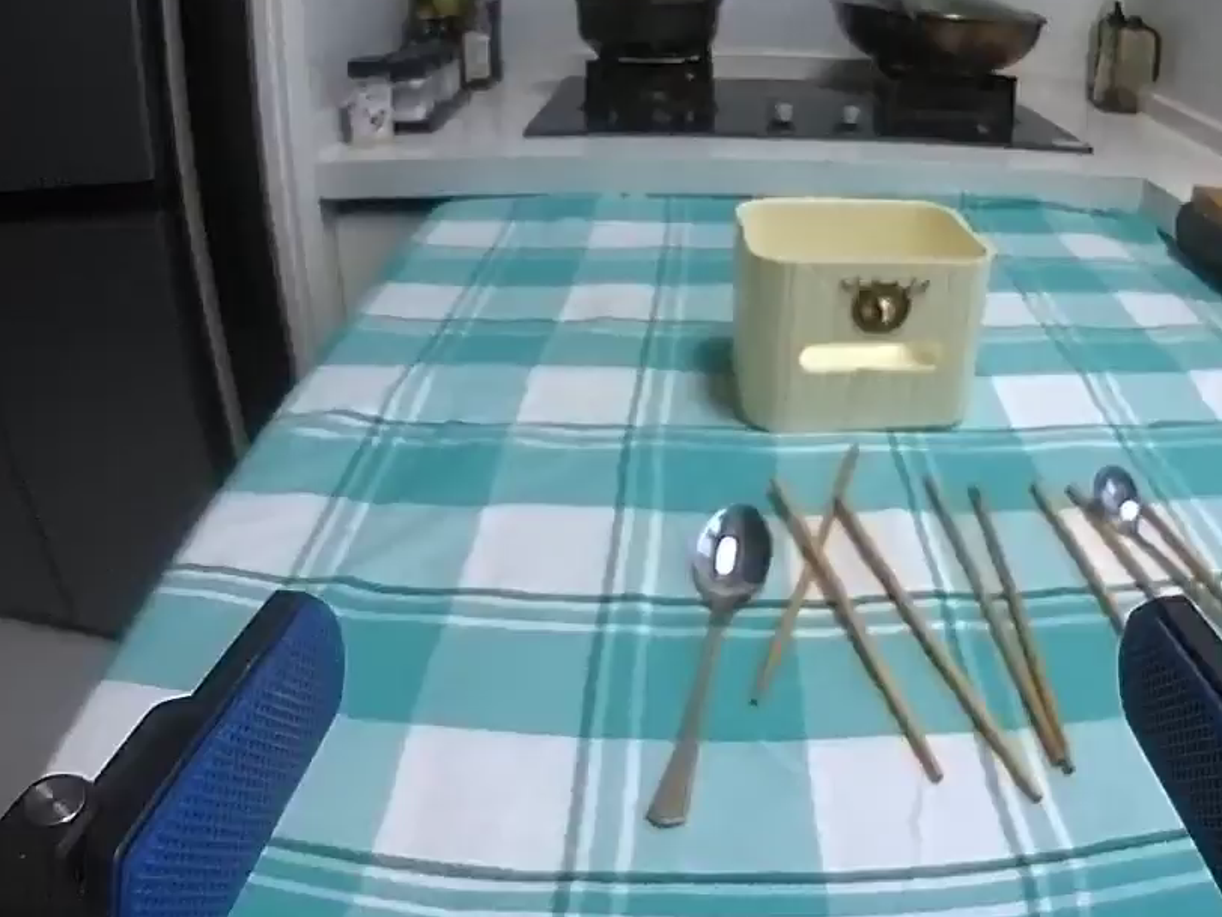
**Question:** To move the yellow box at (854, 295) farther from the middle of the picture, which way would it have to go, right or left?
1) right
2) left
**Answer:** 1

**Question:** Suppose the image is mirrored so that its top and bottom trade places. Is the yellow box at (854, 295) then on the right or left side?
1) right
2) left
**Answer:** 1

